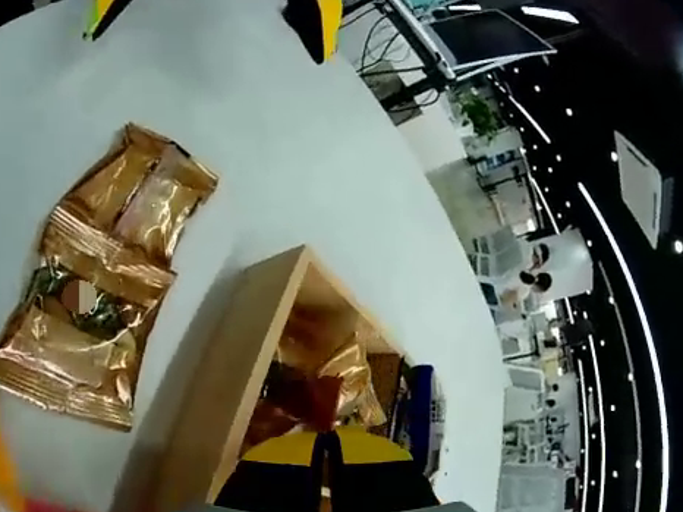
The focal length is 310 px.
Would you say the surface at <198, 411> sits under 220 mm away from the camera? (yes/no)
Yes.
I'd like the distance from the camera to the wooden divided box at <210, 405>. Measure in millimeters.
101 mm.
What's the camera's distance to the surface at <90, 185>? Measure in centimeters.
9.6 cm.
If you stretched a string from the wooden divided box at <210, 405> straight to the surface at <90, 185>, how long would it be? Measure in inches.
4.1 in.
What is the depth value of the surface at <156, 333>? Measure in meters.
0.116 m.
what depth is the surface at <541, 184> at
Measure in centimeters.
436.7 cm.
